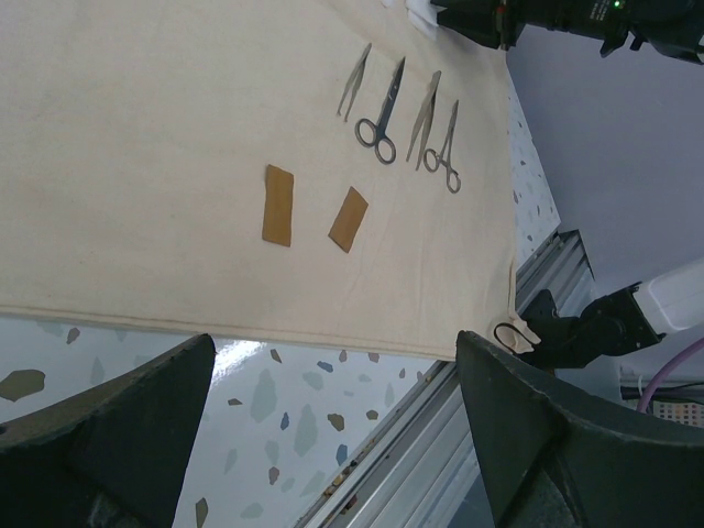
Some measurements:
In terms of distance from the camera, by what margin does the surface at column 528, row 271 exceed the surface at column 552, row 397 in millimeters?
522 mm.
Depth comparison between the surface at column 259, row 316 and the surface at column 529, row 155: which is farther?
The surface at column 529, row 155.
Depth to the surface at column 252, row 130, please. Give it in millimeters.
318 mm.
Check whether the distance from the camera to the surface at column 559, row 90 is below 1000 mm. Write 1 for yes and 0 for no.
1
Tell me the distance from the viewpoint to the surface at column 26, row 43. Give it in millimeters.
228 mm.
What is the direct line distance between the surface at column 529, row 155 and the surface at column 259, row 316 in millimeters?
547 mm.
